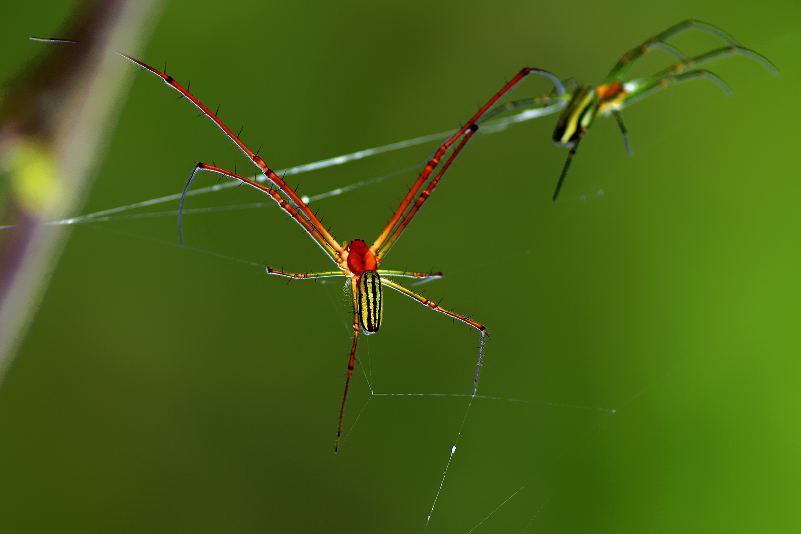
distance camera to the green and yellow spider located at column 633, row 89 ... 52 mm.
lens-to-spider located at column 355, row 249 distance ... 49 mm.
